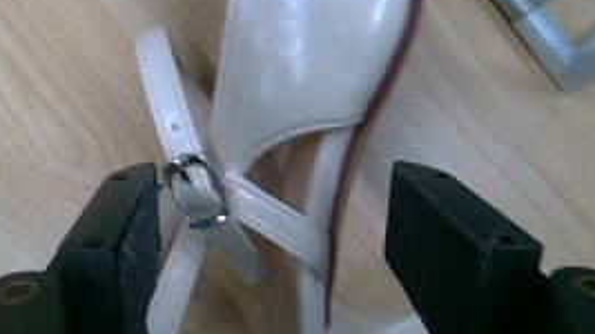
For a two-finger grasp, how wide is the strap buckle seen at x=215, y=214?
12 mm
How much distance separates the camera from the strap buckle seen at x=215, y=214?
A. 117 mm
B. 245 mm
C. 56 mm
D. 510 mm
A
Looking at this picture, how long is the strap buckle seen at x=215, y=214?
18 mm
